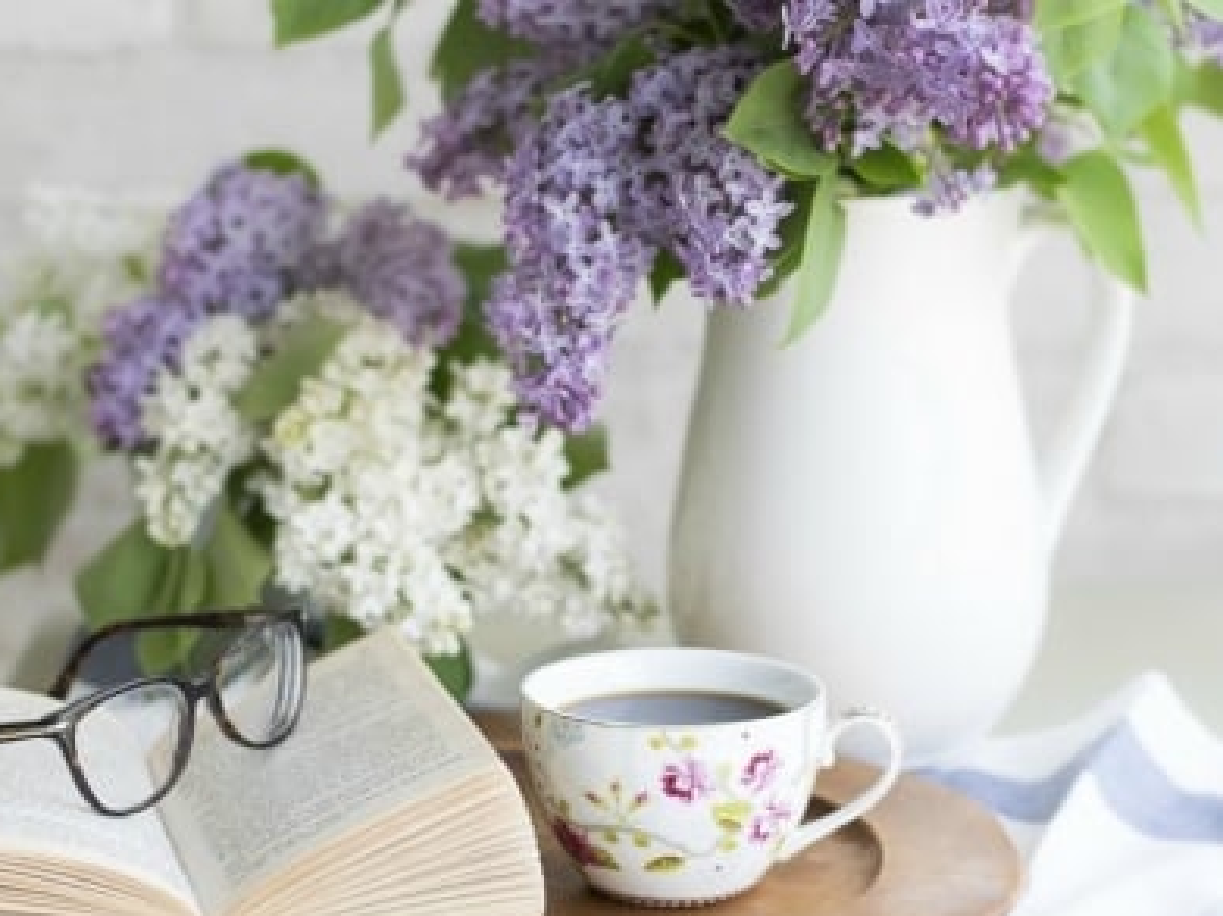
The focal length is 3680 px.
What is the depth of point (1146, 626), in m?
1.676
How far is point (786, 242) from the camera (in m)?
1.226
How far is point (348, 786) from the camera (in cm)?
116.8
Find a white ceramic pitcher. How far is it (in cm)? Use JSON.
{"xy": [889, 476], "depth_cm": 133.6}
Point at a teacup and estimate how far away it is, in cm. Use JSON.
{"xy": [686, 767], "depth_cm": 116.6}
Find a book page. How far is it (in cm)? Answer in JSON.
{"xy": [320, 770], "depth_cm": 118.9}
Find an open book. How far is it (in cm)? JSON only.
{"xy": [173, 870], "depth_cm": 115.1}
